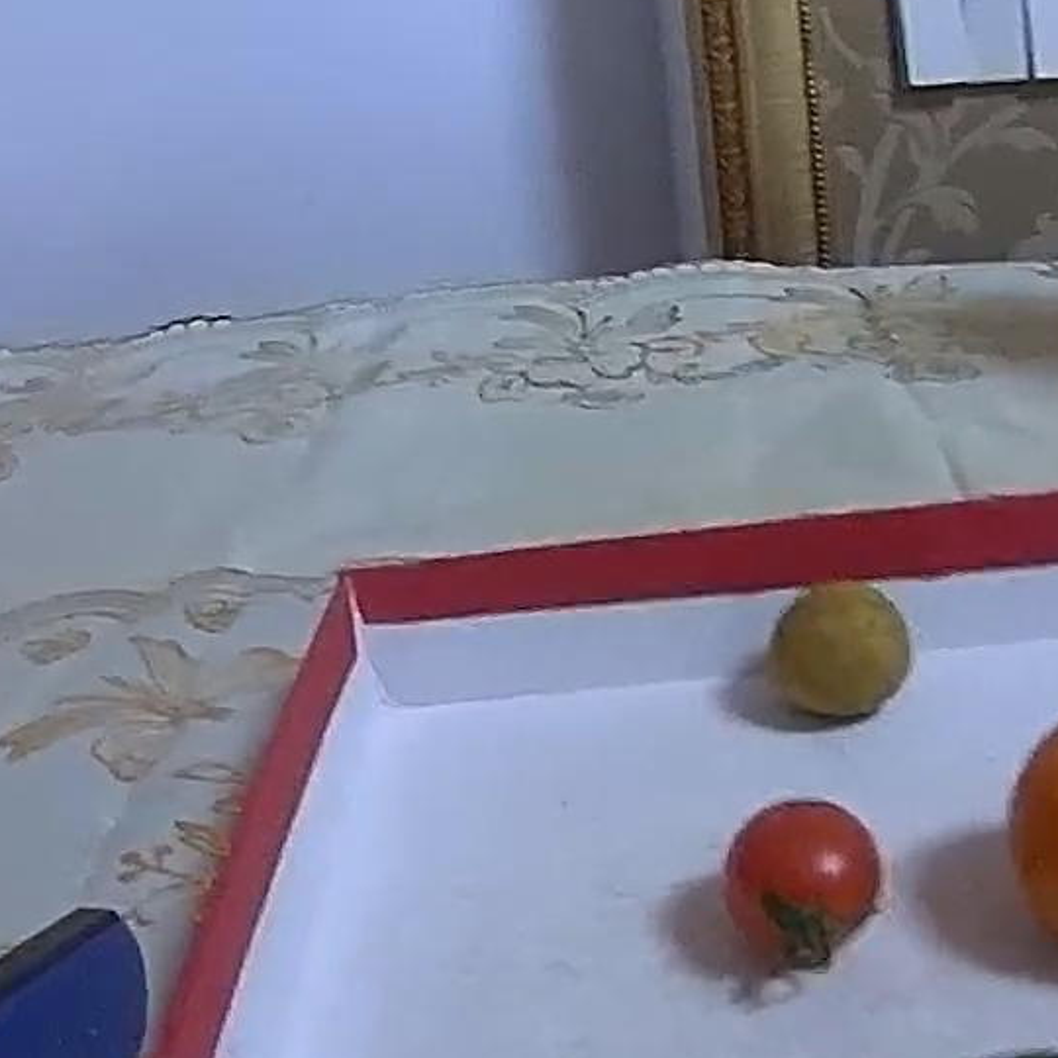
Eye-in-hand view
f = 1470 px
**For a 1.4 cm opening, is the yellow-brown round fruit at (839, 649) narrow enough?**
no

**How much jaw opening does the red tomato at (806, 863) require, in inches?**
around 1.0 in

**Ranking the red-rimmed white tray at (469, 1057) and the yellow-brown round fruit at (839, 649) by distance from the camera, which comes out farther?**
the yellow-brown round fruit

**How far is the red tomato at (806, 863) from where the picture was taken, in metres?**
around 0.229 m

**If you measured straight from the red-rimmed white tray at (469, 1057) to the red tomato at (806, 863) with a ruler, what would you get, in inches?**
around 2.5 in

